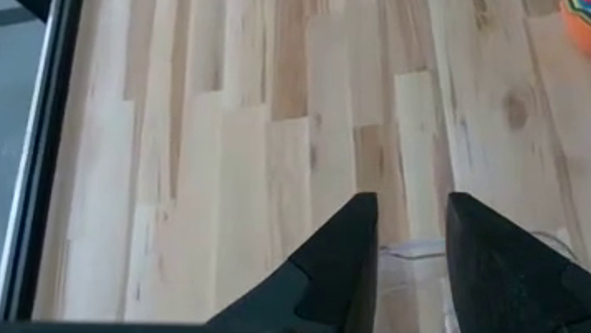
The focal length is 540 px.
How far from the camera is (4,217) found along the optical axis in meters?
1.68

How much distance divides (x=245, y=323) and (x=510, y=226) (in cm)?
4.9

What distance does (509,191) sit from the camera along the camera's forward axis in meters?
0.45

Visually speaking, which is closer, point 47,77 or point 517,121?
point 517,121

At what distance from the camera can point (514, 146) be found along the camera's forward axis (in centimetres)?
46.1

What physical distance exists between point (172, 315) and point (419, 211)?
240 mm

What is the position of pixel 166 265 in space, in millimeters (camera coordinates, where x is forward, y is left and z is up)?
(527, 117, -91)

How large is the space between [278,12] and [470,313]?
1.755 ft

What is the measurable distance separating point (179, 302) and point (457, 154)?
0.933ft

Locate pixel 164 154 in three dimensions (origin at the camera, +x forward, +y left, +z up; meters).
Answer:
(0.566, 0.130, 0.013)

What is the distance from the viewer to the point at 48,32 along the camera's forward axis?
2.145ft

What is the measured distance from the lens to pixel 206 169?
547 millimetres

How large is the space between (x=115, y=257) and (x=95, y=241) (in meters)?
0.03

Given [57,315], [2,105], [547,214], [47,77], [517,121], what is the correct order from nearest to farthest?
1. [547,214]
2. [517,121]
3. [57,315]
4. [47,77]
5. [2,105]

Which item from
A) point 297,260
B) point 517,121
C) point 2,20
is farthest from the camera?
point 2,20

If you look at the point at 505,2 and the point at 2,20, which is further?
the point at 2,20

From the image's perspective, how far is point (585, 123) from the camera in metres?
0.45

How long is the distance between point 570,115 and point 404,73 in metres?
0.16

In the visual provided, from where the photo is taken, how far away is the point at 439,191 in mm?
470

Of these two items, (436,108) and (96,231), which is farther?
(96,231)

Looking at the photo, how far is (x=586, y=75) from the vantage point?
0.46m

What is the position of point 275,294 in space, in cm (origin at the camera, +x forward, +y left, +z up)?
(6.7, 0.2, -1.5)

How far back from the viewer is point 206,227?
52.7 cm
